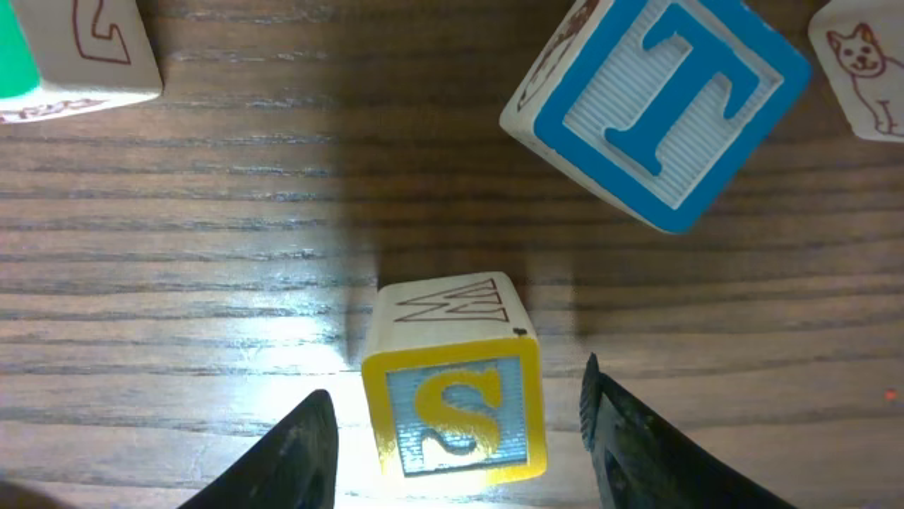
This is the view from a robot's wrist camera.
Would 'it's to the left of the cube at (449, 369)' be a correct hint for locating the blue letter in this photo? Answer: no
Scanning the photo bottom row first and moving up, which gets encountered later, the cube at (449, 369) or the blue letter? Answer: the blue letter
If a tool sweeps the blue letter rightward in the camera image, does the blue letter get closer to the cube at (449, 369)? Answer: no
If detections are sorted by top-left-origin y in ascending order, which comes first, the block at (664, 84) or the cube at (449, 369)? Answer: the block
